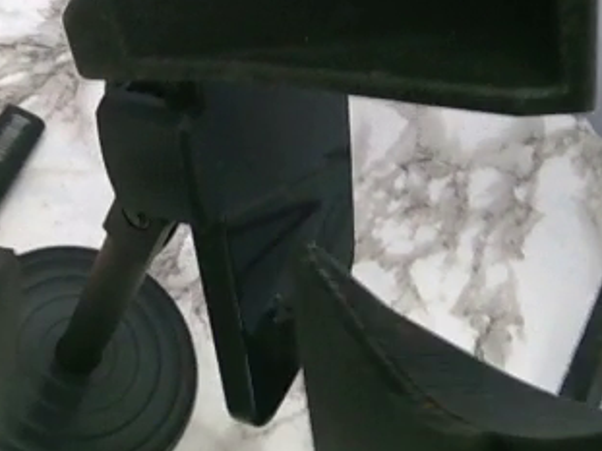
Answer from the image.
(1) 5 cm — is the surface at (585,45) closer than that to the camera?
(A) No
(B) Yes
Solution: A
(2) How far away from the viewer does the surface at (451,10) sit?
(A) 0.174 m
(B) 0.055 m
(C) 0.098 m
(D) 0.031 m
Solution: C
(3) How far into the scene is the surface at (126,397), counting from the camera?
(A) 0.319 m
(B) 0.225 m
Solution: A
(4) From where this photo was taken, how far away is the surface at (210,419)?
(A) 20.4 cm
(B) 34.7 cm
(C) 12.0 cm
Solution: B
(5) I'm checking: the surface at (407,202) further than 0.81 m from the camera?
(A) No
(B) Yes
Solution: A
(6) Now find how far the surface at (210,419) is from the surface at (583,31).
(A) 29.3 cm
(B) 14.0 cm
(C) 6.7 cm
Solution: A
